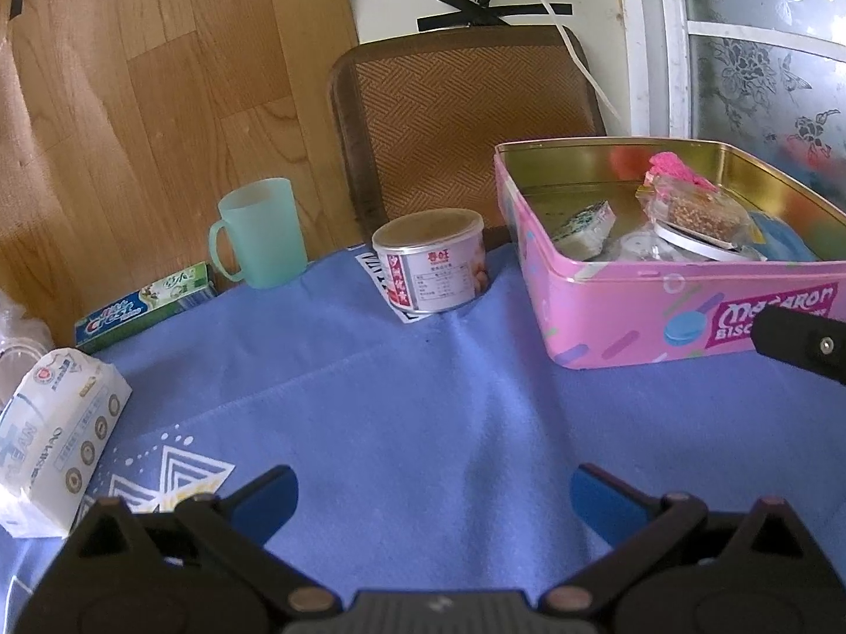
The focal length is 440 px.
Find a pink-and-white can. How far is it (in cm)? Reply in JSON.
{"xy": [430, 254], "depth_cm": 29.3}
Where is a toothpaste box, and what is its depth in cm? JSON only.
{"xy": [187, 288], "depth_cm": 42.1}
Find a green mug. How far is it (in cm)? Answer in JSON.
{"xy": [258, 214], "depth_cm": 38.4}
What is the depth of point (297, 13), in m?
0.347
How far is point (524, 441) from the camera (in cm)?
21.5
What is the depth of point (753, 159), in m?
0.358
